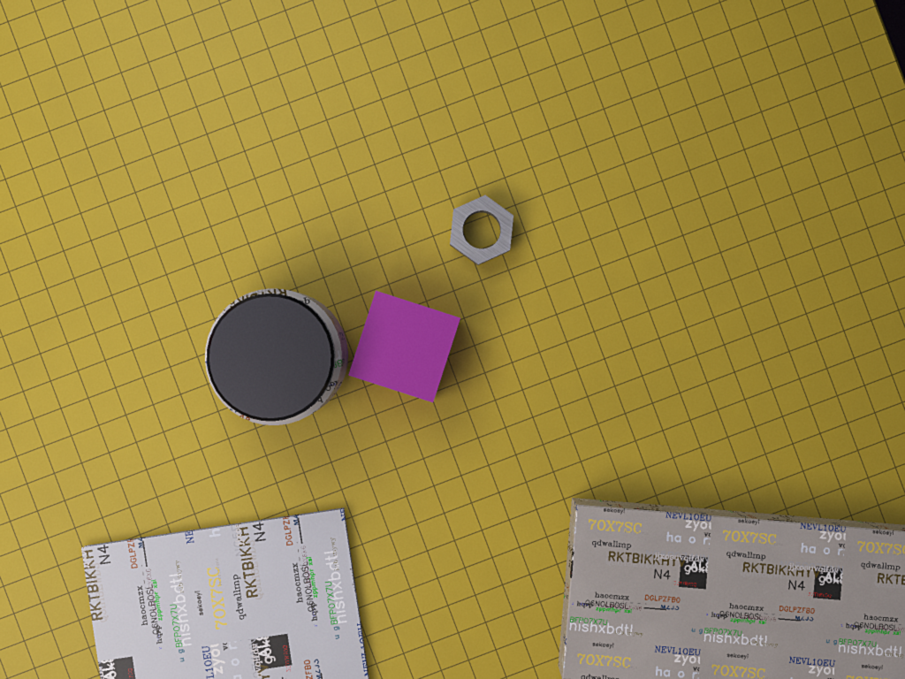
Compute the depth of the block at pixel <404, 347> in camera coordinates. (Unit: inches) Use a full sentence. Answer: From the lens, the block at pixel <404, 347> is about 45.0 inches away.
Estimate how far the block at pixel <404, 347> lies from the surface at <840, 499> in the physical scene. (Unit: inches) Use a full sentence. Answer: In the real scene, the surface at <840, 499> and the block at pixel <404, 347> are separated by 11.9 inches, point to point.
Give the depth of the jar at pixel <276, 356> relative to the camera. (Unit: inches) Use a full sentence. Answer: The z-distance from the camera to the jar at pixel <276, 356> is 43.4 inches.
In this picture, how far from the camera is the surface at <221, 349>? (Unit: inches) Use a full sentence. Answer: The surface at <221, 349> is at a depth of 43.4 inches.
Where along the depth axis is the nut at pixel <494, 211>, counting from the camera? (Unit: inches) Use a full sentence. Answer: The camera is separated from the nut at pixel <494, 211> by 46.3 inches.
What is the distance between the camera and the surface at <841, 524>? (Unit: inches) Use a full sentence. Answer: From the lens, the surface at <841, 524> is about 45.7 inches away.
